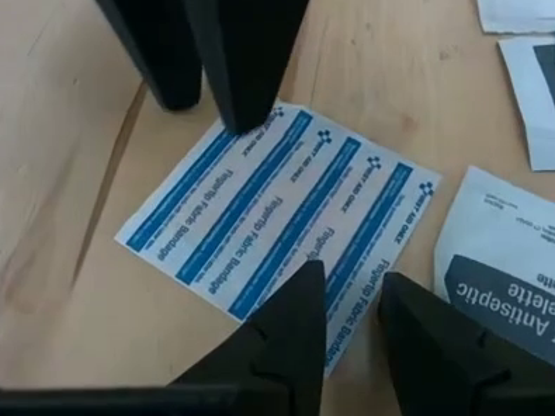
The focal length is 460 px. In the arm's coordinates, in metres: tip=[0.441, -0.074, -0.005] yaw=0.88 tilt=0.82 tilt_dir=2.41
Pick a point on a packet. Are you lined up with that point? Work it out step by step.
Packet: pixel (550, 286)
Going straight down, the gripper lands at: (353, 297)
Gap right in the picture ≈ 0.049 m
Gap up in the picture ≈ 0.002 m
Picture right, in the arm's axes = (cos(yaw), sin(yaw)) = (cos(0.88), sin(0.88)) = (0.637, 0.771)
Picture up, in the arm's axes = (-sin(yaw), cos(yaw)) = (-0.771, 0.637)
Move = gap right × picture right + gap up × picture up = 0.049 × (0.637, 0.771) + 0.002 × (-0.771, 0.637) = (0.030, 0.039) m
Target = tip + move = (0.441, -0.074) + (0.030, 0.039) = (0.471, -0.035) m
Length of the move = √(0.030² + 0.039²) = 0.049 m
Lined up (within 0.02 m)? 0.049 ≥ 0.02, so no
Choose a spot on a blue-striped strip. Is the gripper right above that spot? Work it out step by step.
Blue-striped strip: pixel (280, 208)
Going straight down, the gripper lands at: (353, 297)
Gap right in the picture ≈ -0.020 m
Gap up in the picture ≈ 0.025 m
Picture right, in the arm's axes = (cos(yaw), sin(yaw)) = (cos(0.88), sin(0.88)) = (0.637, 0.771)
Picture up, in the arm's axes = (-sin(yaw), cos(yaw)) = (-0.771, 0.637)
Move = gap right × picture right + gap up × picture up = -0.020 × (0.637, 0.771) + 0.025 × (-0.771, 0.637) = (-0.032, 0.001) m
Target = tip + move = (0.441, -0.074) + (-0.032, 0.001) = (0.409, -0.073) m
Length of the move = √((-0.032)² + 0.001²) = 0.032 m
Lined up (within 0.02 m)? 0.032 ≥ 0.02, so no
